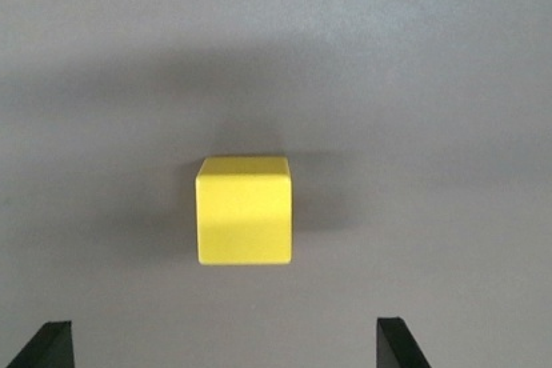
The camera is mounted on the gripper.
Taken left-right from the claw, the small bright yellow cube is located 0.3 centimeters right.
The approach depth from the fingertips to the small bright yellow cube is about 11.1 centimeters.
